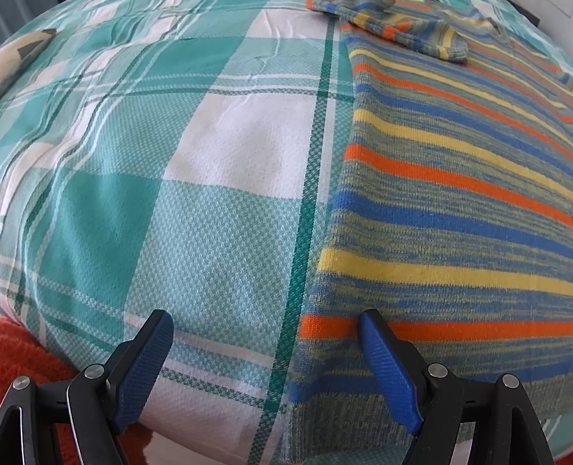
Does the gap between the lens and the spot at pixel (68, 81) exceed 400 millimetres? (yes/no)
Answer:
no
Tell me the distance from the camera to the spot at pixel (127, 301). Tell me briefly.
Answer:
Approximately 117 millimetres.
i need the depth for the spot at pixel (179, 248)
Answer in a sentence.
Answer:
That's 124 millimetres.
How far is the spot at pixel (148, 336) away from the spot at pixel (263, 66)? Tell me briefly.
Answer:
roughly 189 millimetres
